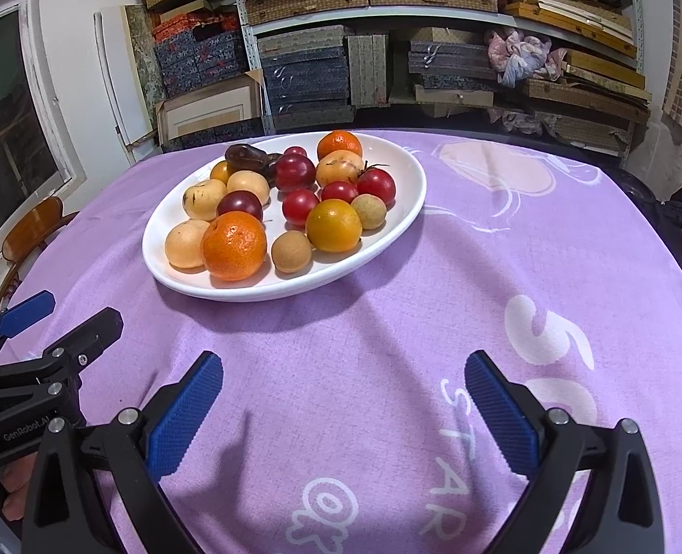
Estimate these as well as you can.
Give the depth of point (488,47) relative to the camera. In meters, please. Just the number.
0.844
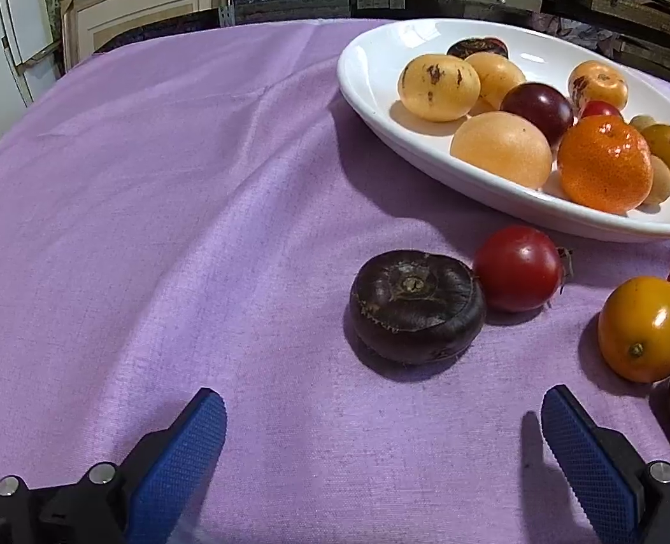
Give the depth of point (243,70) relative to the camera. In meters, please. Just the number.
0.295
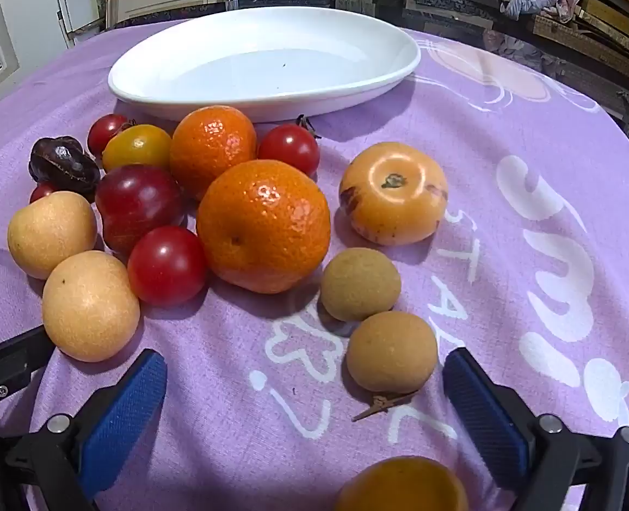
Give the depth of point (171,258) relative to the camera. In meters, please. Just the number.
0.109
